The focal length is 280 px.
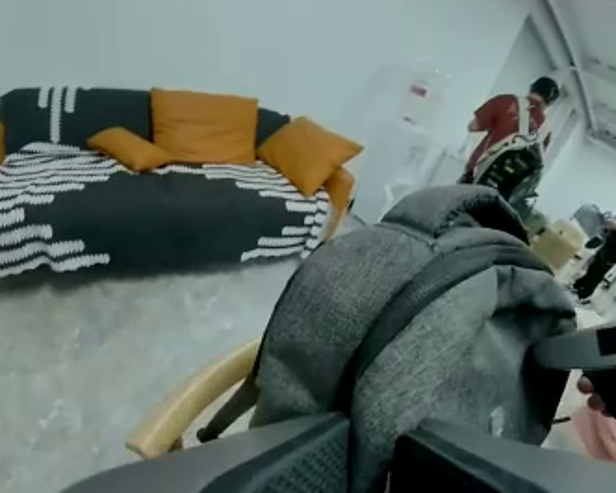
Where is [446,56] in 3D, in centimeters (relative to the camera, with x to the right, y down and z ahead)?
(111.7, -173.0, 207.1)

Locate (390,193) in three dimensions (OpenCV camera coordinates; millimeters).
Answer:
(639, -430, 2152)

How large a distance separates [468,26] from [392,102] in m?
1.083

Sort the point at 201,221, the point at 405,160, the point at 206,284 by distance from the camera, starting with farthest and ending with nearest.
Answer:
the point at 405,160, the point at 206,284, the point at 201,221

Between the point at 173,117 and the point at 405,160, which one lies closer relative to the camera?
the point at 173,117

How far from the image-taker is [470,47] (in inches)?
82.67

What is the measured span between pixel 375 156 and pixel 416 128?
0.424 meters

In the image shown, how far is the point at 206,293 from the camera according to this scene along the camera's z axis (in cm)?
134.1

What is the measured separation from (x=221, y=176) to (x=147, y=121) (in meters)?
0.515

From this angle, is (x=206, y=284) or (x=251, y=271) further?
(x=251, y=271)

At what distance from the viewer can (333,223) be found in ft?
5.406

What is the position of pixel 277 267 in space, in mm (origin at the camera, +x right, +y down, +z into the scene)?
(-178, 121, 1649)

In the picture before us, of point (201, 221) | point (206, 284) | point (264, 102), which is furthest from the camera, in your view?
point (264, 102)

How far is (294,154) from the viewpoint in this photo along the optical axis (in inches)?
64.13

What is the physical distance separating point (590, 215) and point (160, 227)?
4.167m

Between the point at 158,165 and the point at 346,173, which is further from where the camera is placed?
the point at 346,173

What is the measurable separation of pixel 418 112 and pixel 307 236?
134.5 centimetres

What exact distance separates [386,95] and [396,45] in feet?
1.297

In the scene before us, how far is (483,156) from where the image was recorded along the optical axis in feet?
5.048

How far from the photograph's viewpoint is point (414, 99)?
1964 millimetres

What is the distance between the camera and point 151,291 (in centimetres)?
124.8

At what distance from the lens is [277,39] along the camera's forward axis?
60.28 inches

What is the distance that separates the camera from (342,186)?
154.7 centimetres
